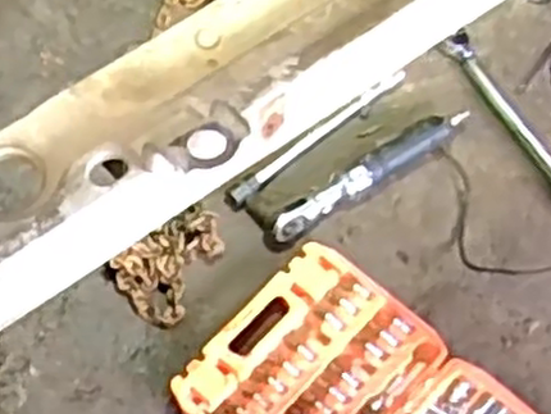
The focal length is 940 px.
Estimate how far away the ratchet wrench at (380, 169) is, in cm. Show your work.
Edges: (271, 236), (467, 112)
True size across the view ~ 26.7 cm
Apparent size = sqrt((467 - 271)**2 + (236 - 112)**2) = 232 px
Distance from the camera = focal length * true size / apparent size = 940 * 26.7 / 232 = 108.2 cm
